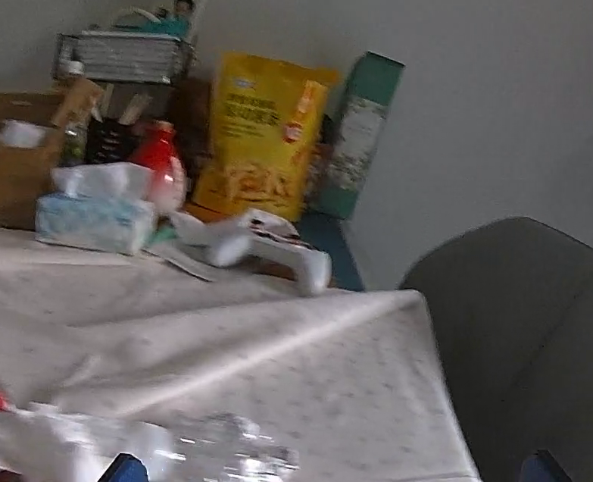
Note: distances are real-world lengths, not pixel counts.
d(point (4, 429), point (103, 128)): 72 centimeters
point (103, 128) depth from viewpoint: 81 centimeters
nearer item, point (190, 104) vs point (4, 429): point (4, 429)
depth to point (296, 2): 92 centimeters
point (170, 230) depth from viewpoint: 64 centimeters
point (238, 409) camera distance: 34 centimeters
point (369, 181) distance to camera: 104 centimeters
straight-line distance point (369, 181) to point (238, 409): 78 centimeters
